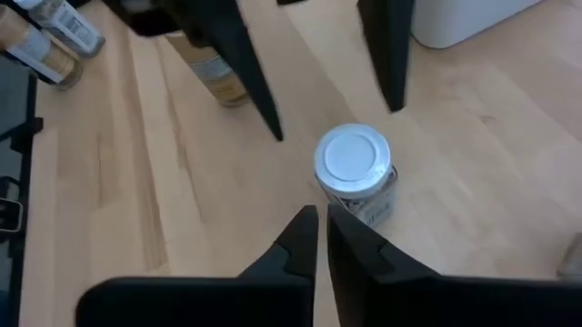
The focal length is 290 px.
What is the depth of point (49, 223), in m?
0.36
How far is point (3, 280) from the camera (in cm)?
34.0
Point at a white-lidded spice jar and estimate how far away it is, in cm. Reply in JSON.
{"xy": [356, 175], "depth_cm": 16.6}
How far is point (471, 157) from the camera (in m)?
0.25
